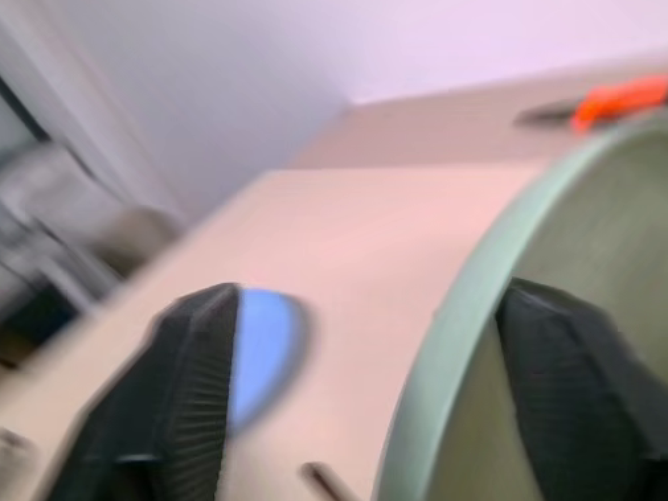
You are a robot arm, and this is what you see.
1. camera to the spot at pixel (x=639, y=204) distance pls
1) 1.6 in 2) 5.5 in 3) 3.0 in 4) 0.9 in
2) 5.5 in
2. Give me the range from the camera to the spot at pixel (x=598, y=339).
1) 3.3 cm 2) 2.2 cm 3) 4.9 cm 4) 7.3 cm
4) 7.3 cm
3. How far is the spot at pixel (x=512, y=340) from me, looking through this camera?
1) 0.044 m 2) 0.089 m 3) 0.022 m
2) 0.089 m
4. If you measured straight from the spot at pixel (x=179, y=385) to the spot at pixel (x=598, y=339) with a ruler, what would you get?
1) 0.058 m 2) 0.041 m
1) 0.058 m
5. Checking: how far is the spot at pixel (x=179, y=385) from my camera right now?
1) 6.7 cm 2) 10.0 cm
1) 6.7 cm
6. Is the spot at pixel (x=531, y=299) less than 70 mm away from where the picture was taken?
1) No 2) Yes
1) No
